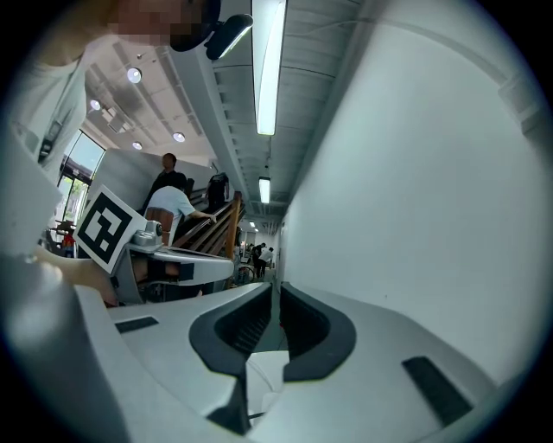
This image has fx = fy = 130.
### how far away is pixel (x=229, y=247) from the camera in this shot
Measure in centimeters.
Pixel (x=229, y=247) sits 261.2 centimeters from the camera.

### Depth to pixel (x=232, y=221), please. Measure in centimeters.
The camera sees pixel (x=232, y=221) at a depth of 269.4 centimeters.

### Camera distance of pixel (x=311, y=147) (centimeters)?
From where the picture was taken, pixel (x=311, y=147) is about 152.4 centimeters away.

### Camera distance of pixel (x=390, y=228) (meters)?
The distance from the camera to pixel (x=390, y=228) is 0.373 meters.

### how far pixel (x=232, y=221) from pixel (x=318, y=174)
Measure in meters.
The direct distance between pixel (x=232, y=221) and pixel (x=318, y=174) works out to 2.065 meters.

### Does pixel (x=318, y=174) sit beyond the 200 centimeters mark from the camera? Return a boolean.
false

